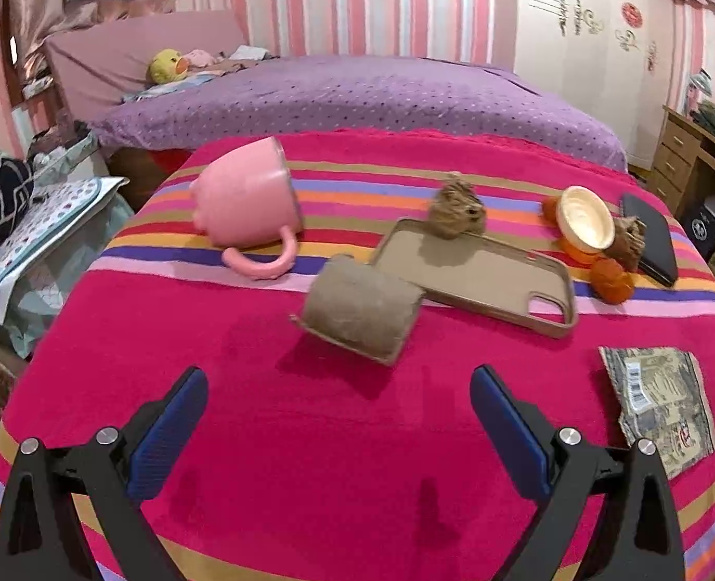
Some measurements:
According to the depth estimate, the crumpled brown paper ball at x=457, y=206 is 0.218 m from the camera.
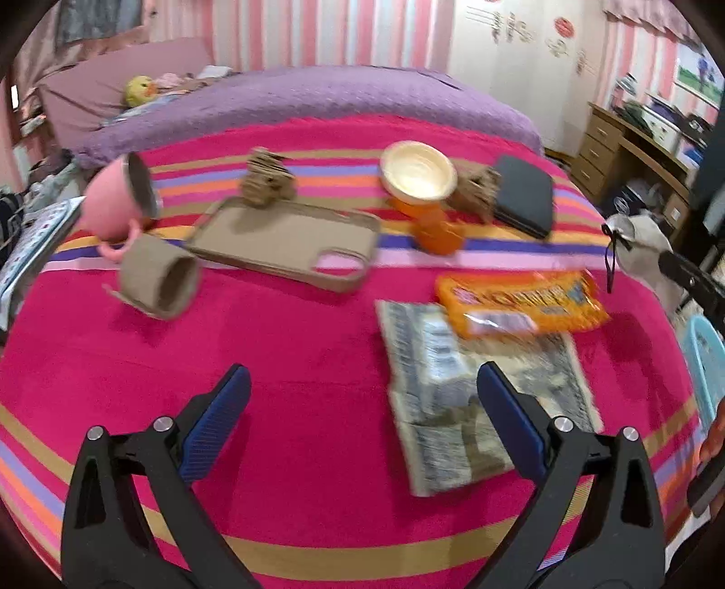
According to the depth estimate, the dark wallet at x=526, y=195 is 0.244 m from the camera.
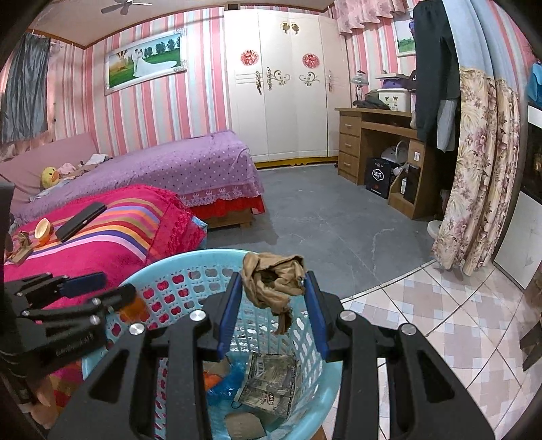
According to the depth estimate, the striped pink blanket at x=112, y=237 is 0.291 m from the camera.
